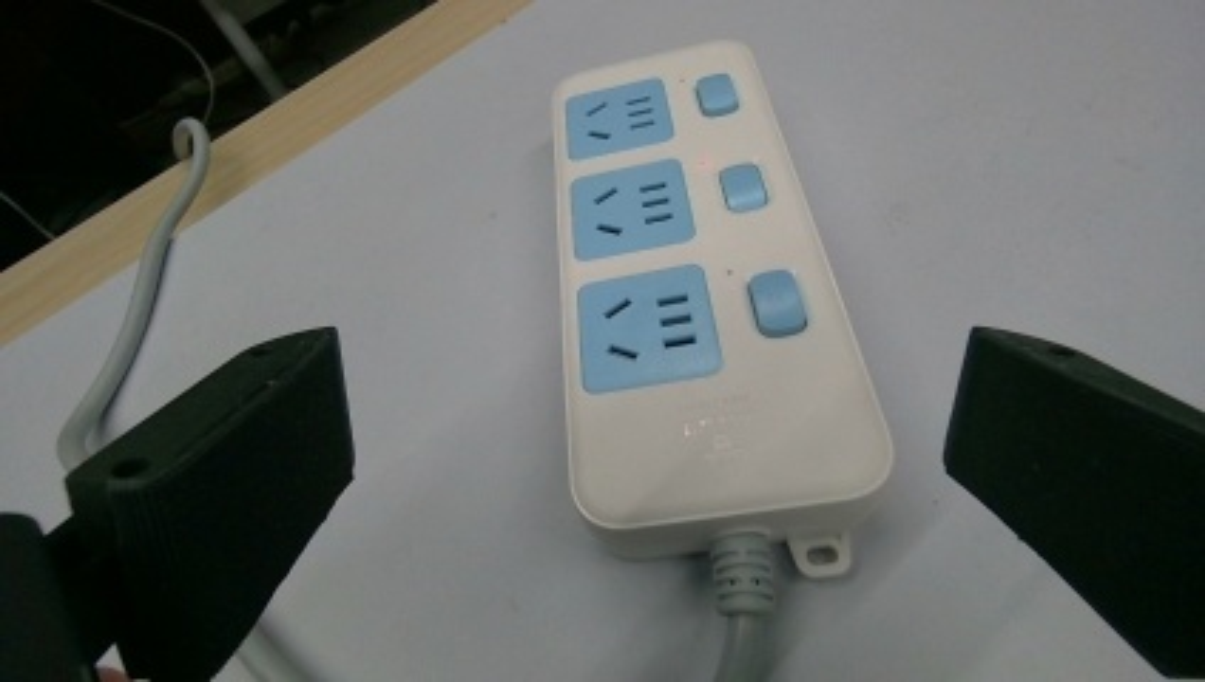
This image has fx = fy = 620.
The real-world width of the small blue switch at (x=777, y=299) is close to 1.1 centimetres.
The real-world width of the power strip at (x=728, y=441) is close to 7.0 centimetres.
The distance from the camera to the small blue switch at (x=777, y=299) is 15.1 centimetres.
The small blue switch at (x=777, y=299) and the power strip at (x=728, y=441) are 3.8 centimetres apart.
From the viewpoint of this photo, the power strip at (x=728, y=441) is 13.7 centimetres away.
